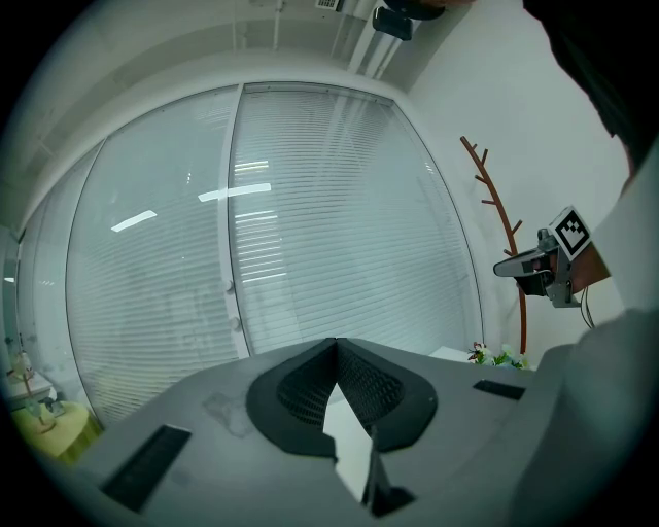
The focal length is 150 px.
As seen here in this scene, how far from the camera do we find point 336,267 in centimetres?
47.6

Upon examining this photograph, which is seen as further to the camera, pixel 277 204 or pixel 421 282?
pixel 421 282

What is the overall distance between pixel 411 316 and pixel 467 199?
2.634 feet

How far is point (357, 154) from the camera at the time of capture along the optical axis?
587mm

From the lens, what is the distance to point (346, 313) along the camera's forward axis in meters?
0.46

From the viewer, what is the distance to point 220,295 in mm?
376

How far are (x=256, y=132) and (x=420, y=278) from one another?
88.6 cm

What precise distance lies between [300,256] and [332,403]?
47.3 cm

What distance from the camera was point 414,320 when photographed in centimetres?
51.2

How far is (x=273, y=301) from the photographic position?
0.41 m

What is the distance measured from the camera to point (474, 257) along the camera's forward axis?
0.65 meters

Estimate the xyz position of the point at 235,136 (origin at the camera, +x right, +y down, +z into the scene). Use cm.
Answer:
(-38.9, -51.1, 46.9)

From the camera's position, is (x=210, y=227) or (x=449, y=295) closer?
(x=210, y=227)

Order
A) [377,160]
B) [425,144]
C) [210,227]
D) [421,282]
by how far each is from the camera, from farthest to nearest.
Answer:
[425,144]
[377,160]
[421,282]
[210,227]

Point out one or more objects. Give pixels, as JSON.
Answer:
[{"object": "flowers", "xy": [494, 357]}]

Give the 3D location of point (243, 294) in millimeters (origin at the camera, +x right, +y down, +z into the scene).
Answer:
(-245, 92, 397)

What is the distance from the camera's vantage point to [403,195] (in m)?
0.60

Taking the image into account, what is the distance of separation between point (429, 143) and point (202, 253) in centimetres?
130.9
